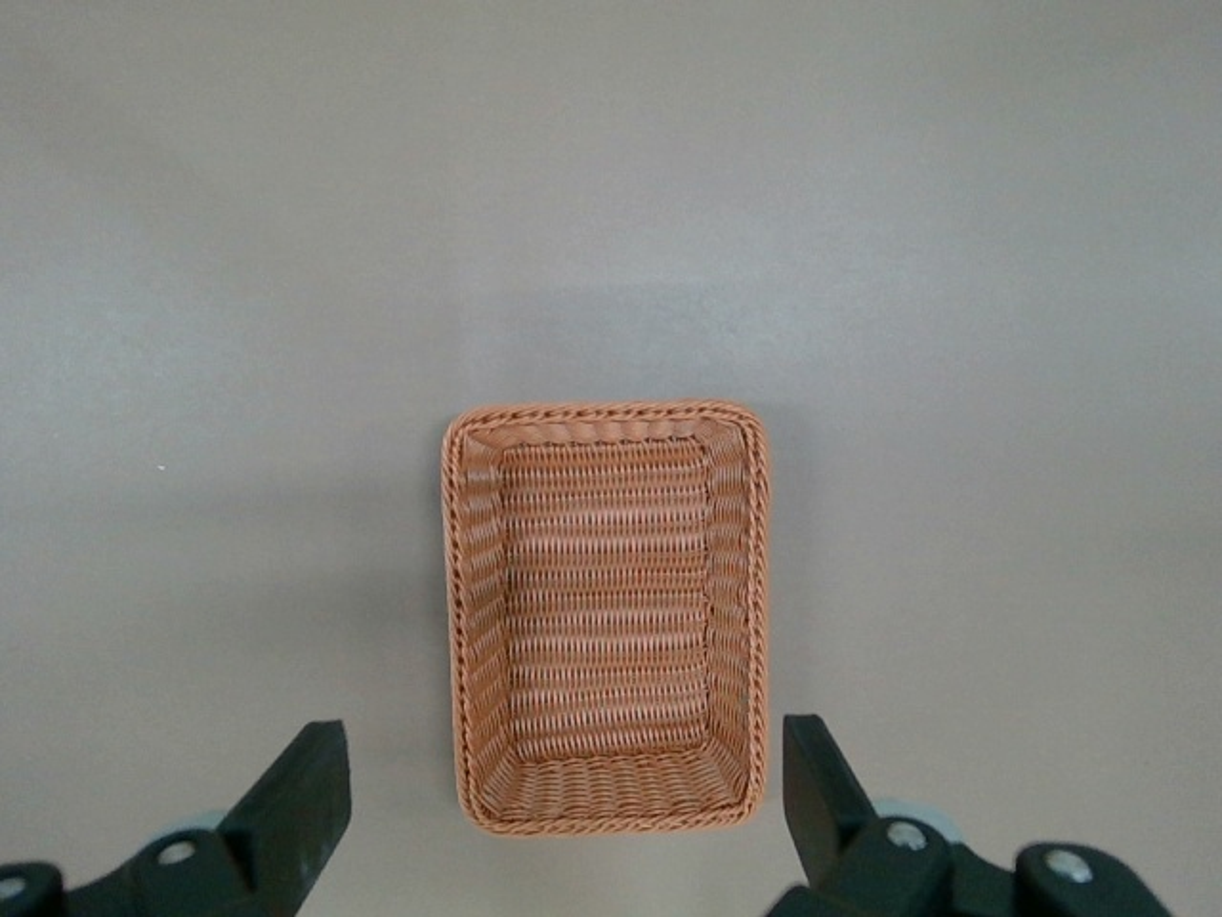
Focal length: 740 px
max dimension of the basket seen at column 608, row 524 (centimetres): 34.1
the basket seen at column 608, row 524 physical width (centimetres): 24.2
